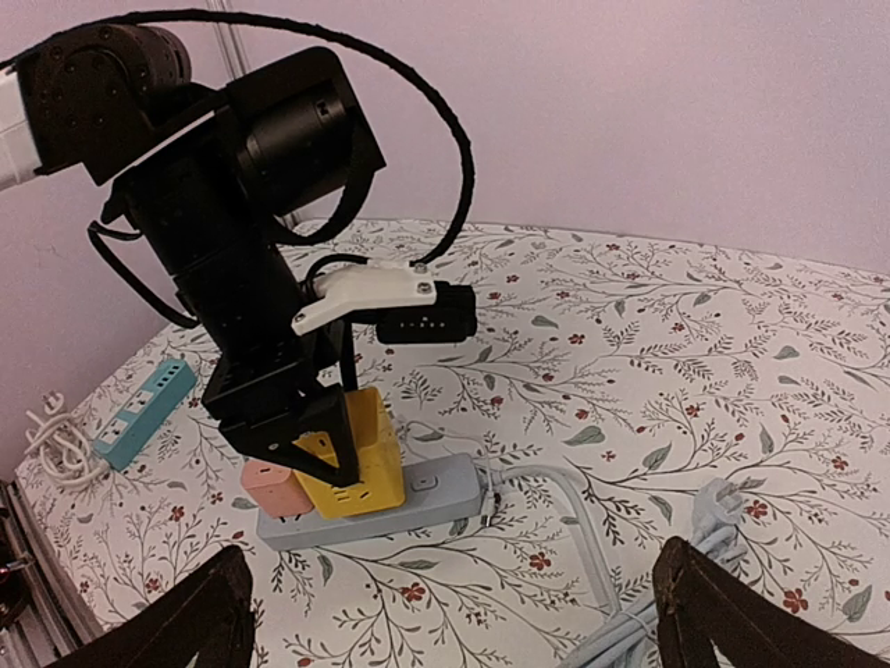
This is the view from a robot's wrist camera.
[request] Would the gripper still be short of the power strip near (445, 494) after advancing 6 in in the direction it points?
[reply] Yep
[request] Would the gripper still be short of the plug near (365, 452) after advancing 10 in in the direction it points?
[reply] Nope
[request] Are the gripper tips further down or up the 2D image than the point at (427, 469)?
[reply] Down
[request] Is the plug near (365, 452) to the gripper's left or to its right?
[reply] Left
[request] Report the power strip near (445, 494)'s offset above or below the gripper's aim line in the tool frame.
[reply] Down 5.9 in
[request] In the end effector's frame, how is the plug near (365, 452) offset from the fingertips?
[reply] Left 1.9 in, down 3.6 in, forward 6.1 in
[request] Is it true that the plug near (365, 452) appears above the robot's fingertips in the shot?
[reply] Yep
